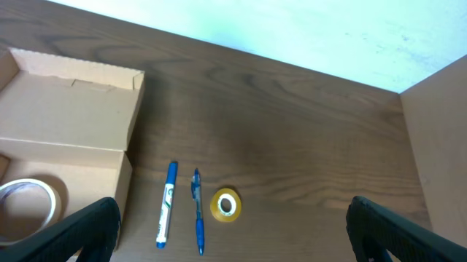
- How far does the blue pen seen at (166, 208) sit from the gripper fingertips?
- Approx. 33.6 centimeters.
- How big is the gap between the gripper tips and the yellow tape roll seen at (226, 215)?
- Approx. 34.0 centimeters.
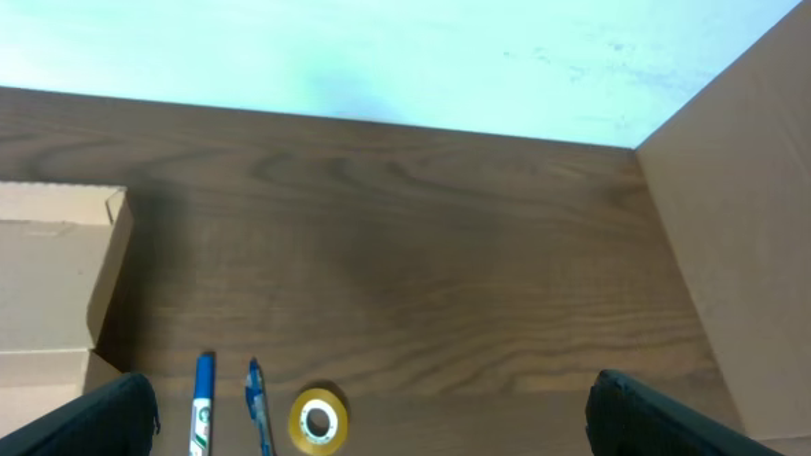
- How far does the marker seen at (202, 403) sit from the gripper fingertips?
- Approx. 34.9 centimeters.
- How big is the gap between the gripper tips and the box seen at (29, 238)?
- Approx. 40.6 centimeters.
